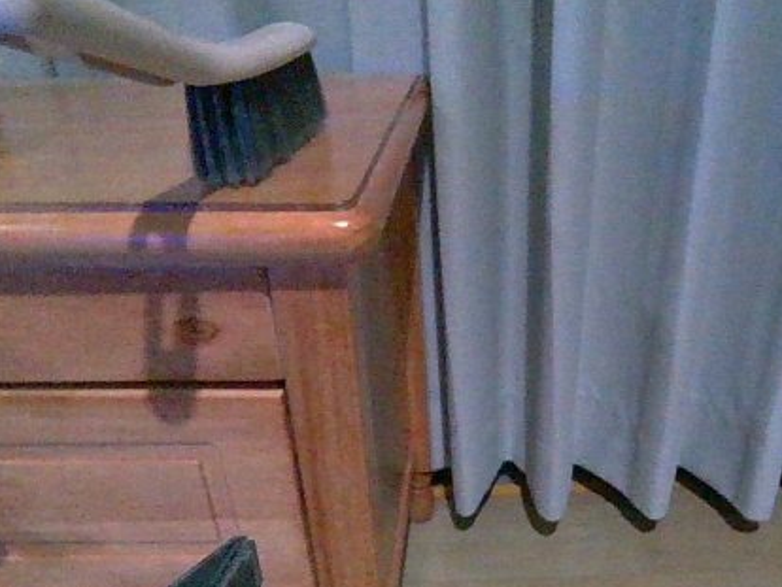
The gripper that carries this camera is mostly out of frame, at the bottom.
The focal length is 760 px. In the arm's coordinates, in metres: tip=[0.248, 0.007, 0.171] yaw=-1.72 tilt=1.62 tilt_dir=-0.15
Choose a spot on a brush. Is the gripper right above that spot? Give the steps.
Brush: at (180, 68)
Going straight down, the gripper lands: below the picture
Gap right in the picture: about -0.150 m
Gap up in the picture: about 0.283 m
Picture right, in the arm's axes = (cos(yaw), sin(yaw)) = (cos(-1.72), sin(-1.72)) = (-0.149, -0.989)
Picture up, in the arm's axes = (-sin(yaw), cos(yaw)) = (0.989, -0.149)
Move = gap right * picture right + gap up * picture up = -0.150 * (-0.149, -0.989) + 0.283 * (0.989, -0.149) = (0.302, 0.106) m
Goal = tip + move = (0.248, 0.007) + (0.302, 0.106) = (0.550, 0.113) m
Distance to move = sqrt(0.302^2 + 0.106^2) = 0.320 m
Lined up (within 0.02 m)? 0.320 >= 0.02, so no
